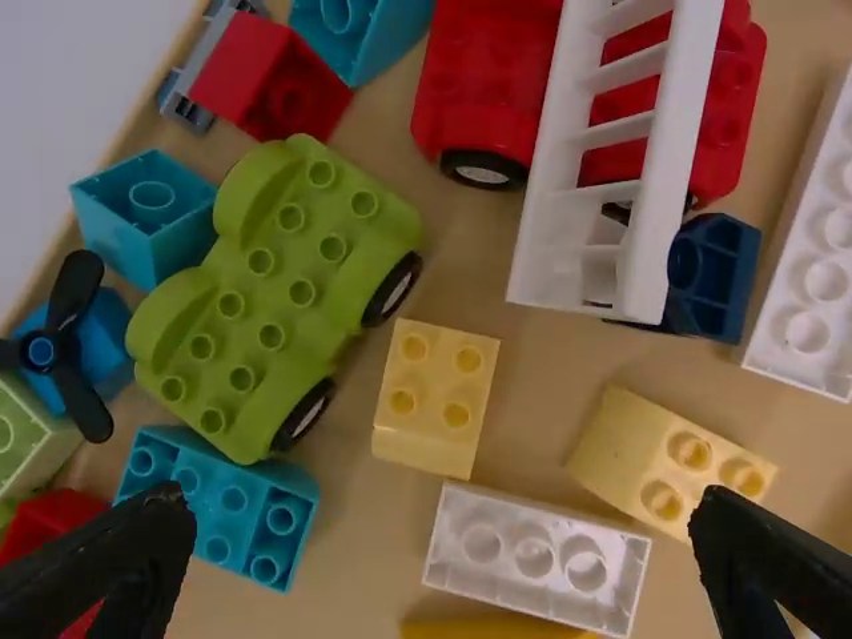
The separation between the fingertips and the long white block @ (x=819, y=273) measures 0.14 metres.
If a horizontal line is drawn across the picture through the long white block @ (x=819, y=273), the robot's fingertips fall below it.
